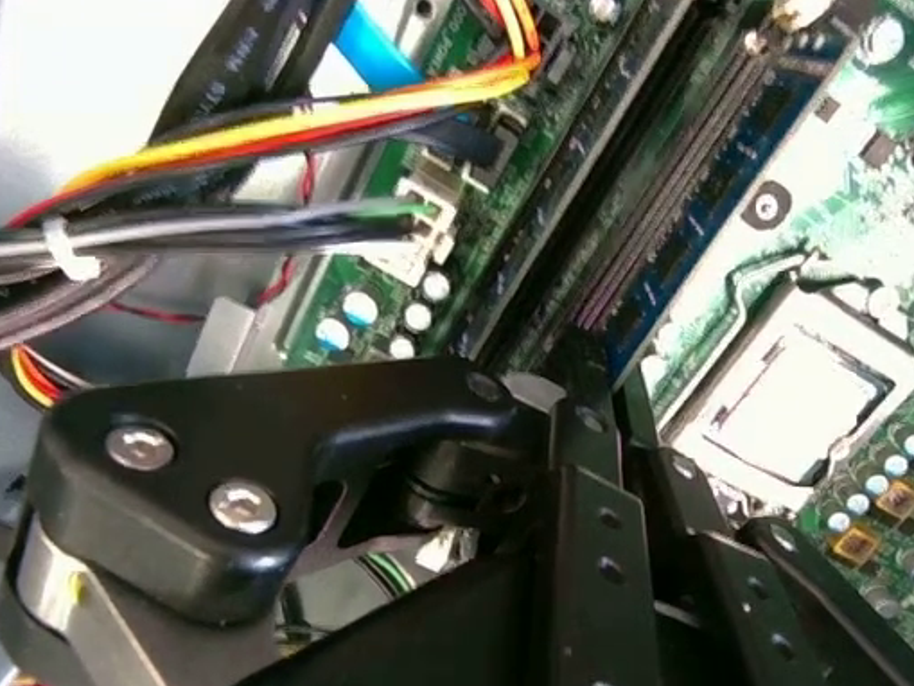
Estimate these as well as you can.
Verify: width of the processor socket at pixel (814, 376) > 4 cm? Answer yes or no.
yes
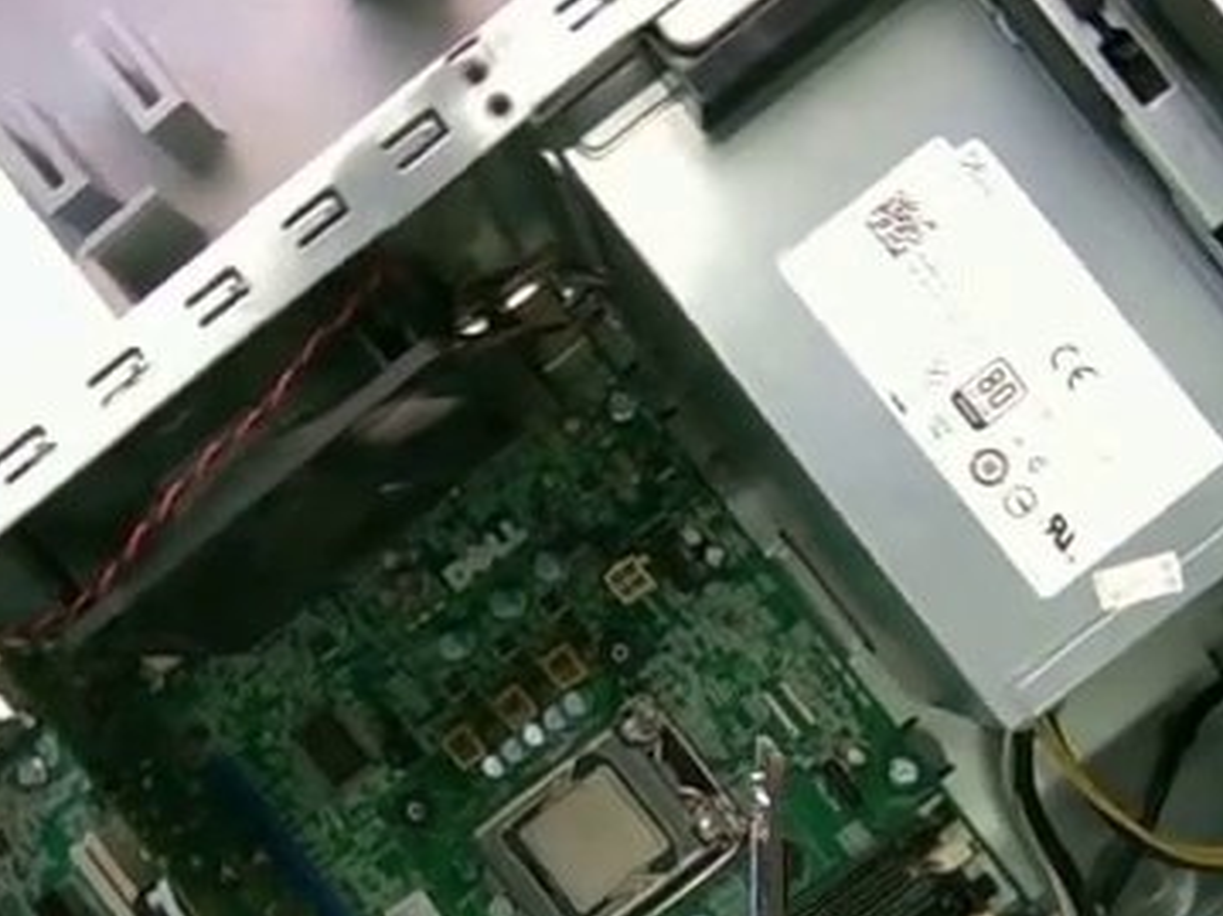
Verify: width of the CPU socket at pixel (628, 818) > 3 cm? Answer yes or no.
yes
